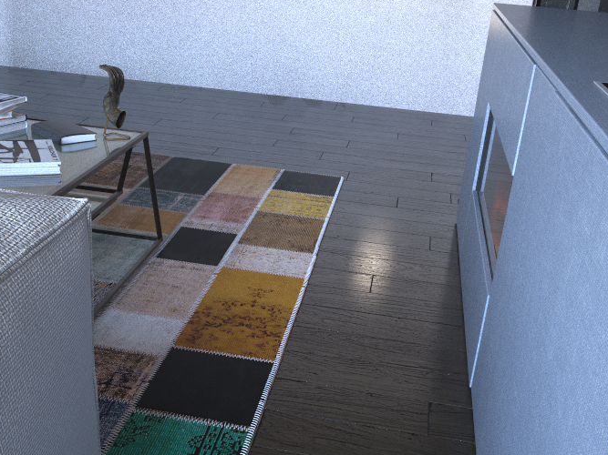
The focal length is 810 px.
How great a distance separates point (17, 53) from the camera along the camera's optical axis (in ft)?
18.3

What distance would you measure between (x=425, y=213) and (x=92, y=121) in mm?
1980

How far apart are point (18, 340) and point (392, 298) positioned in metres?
1.67

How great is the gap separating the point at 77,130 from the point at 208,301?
0.66 meters

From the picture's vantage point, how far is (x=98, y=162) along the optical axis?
7.37ft

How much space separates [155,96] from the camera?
5.07 metres

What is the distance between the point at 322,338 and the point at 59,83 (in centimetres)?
361

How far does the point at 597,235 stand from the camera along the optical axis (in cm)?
101

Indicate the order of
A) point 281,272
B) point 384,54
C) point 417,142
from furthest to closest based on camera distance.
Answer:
point 384,54, point 417,142, point 281,272

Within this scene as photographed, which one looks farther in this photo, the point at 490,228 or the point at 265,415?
the point at 490,228

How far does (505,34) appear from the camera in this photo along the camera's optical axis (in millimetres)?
2447

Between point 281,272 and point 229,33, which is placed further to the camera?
point 229,33

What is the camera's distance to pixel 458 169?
4.05 meters

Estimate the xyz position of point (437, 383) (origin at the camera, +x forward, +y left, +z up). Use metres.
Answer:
(2.07, -0.34, -0.40)

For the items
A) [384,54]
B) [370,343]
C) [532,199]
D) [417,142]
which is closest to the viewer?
[532,199]

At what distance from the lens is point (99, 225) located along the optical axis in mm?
2892

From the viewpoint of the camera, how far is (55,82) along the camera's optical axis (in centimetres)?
524

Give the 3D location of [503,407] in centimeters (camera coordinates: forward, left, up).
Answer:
(149, -37, -33)

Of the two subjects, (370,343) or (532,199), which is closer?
(532,199)

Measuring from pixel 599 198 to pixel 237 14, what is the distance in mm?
4535

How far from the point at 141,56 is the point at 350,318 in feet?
11.8

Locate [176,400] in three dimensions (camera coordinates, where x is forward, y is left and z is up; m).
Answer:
(1.87, 0.30, -0.41)

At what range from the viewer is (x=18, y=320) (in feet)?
3.28
